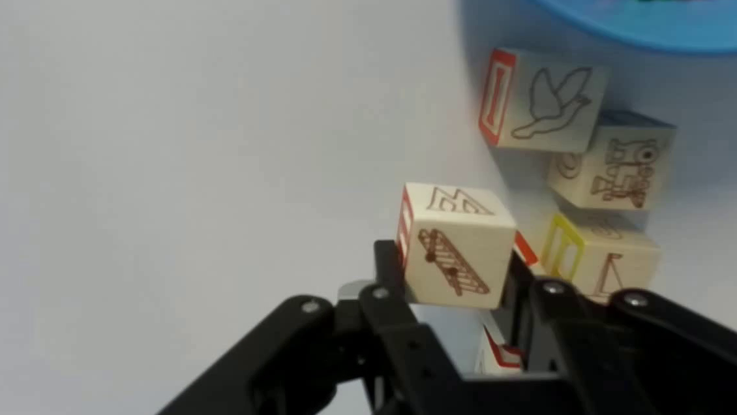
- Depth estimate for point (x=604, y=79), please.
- about 6.0 in
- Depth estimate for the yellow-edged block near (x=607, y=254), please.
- about 7.0 in
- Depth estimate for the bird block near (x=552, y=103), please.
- about 6.1 in
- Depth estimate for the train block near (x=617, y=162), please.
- about 6.5 in
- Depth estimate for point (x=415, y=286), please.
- about 5.7 in
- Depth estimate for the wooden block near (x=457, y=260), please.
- about 5.6 in
